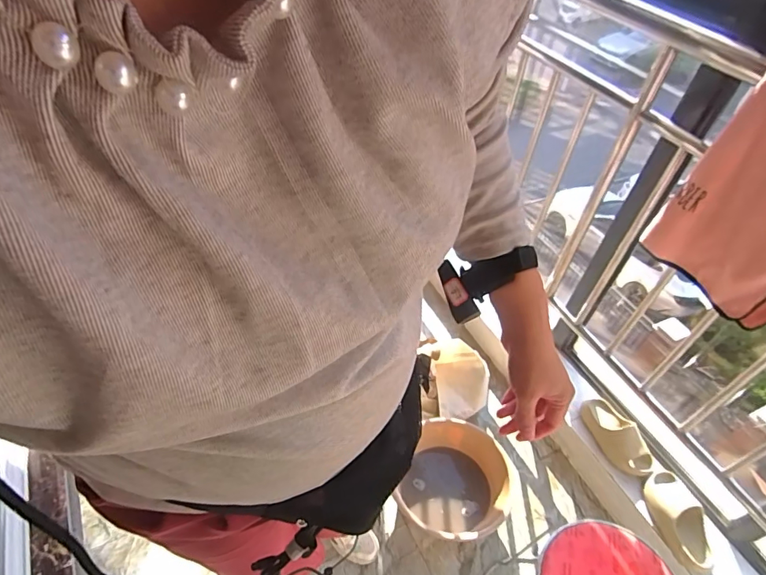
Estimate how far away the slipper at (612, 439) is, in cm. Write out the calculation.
Edges: (591, 399), (645, 478)
Physical size across the line of sight ≈ 29.8 cm
Size in the image = sqrt((645 - 591)^2 + (478 - 399)^2) = 96 px
Focal length ≈ 460 px
Distance = focal length * physical size / size in the image = 460 * 29.8 / 96 = 142.8 cm
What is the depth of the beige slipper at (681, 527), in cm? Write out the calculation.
Edges: (656, 470), (706, 571)
Physical size across the line of sight ≈ 30.4 cm
Size in the image = sqrt((706 - 656)^2 + (571 - 470)^2) = 113 px
Distance = focal length * physical size / size in the image = 460 * 30.4 / 113 = 123.8 cm
